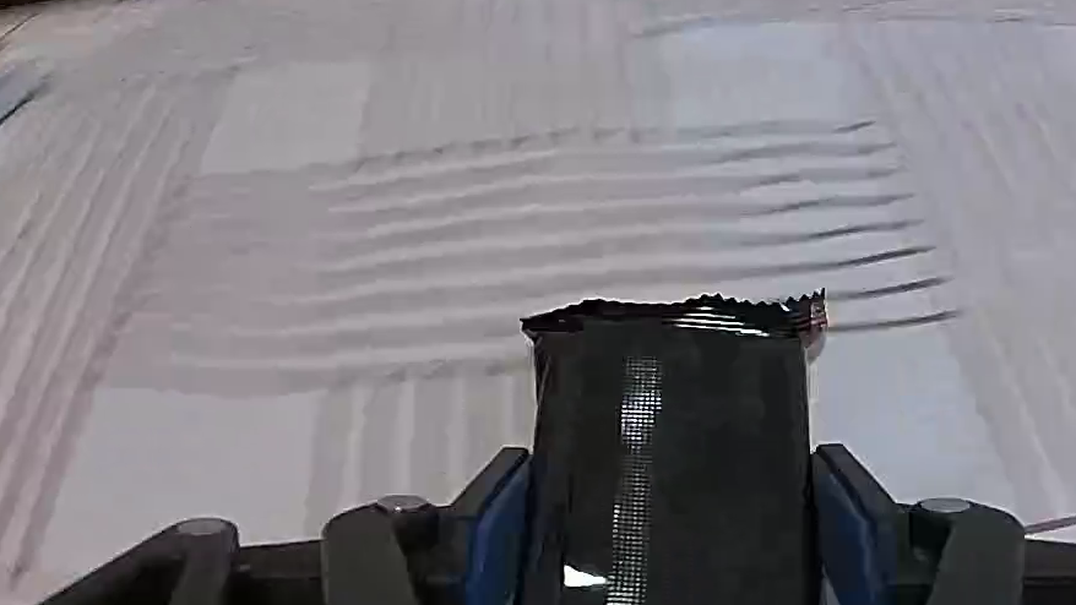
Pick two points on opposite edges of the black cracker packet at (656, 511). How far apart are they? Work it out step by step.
Physical size ≈ 3.8 cm
Edge pixels: (531, 514), (810, 509)
Size in pixels = √((810 - 531)² + (514 - 509)²) = 279 px
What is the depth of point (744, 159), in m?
0.232
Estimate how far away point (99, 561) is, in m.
0.145
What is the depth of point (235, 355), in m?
0.183
